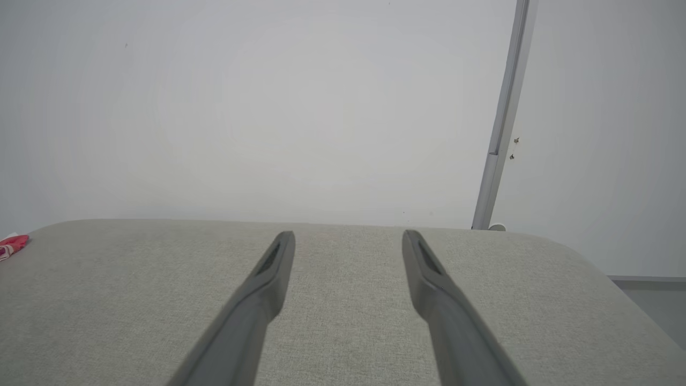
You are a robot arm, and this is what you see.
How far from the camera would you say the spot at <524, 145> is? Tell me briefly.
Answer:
It's 0.595 m away.
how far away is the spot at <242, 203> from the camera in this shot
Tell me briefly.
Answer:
Its depth is about 0.656 m.
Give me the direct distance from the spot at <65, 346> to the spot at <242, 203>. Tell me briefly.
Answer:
I get 0.416 m.
